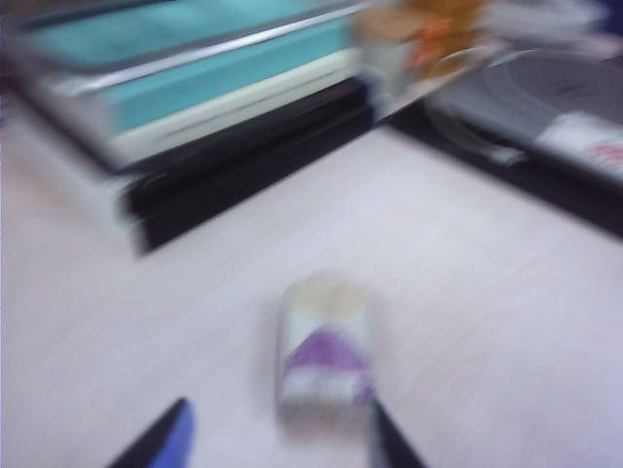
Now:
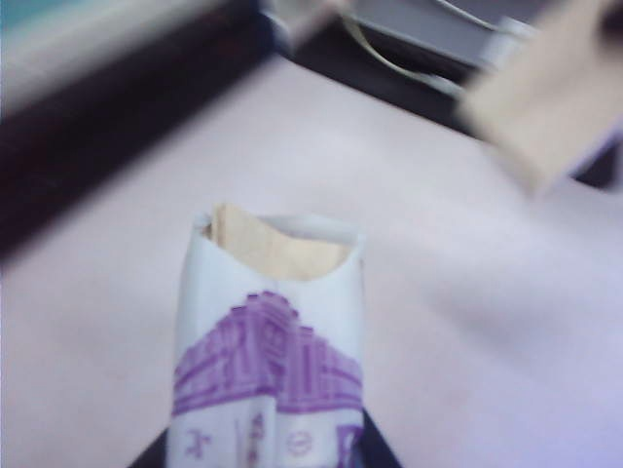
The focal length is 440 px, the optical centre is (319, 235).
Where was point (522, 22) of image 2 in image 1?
[584, 111]
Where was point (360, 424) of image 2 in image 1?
on the gripper
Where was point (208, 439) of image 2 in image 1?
moved
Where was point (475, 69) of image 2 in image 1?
[539, 142]
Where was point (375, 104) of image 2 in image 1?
[455, 161]
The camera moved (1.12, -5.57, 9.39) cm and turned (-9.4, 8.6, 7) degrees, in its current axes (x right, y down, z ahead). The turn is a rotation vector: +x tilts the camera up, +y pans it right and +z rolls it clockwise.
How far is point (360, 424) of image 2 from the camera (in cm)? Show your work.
In image 1: it moves with the camera, so can't triangulate
Depth by eye: about 8.8 cm
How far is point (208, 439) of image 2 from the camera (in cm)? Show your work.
In image 1: it moved, so can't triangulate
Depth by eye: about 7.7 cm
